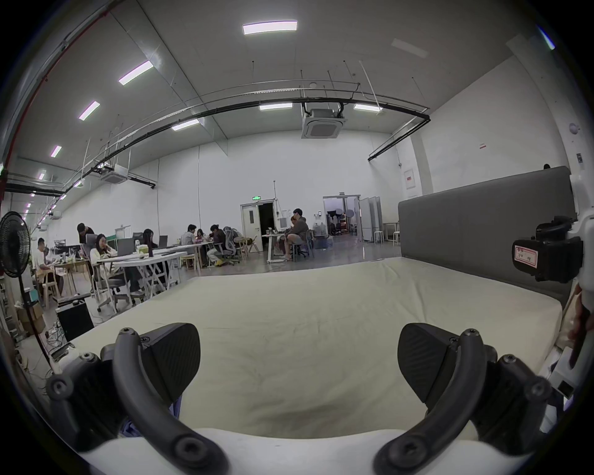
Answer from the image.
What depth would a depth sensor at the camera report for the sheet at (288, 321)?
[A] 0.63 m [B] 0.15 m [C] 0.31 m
[A]
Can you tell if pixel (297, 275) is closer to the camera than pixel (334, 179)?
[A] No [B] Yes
[B]
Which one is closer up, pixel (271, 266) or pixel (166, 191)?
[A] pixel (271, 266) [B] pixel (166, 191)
[A]
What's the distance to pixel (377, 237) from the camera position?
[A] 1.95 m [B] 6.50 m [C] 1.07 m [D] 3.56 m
[B]
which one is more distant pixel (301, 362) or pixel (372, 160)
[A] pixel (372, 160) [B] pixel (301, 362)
[A]
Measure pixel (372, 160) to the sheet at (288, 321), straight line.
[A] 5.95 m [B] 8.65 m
[B]
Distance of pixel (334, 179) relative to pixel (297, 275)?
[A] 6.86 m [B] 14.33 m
[A]
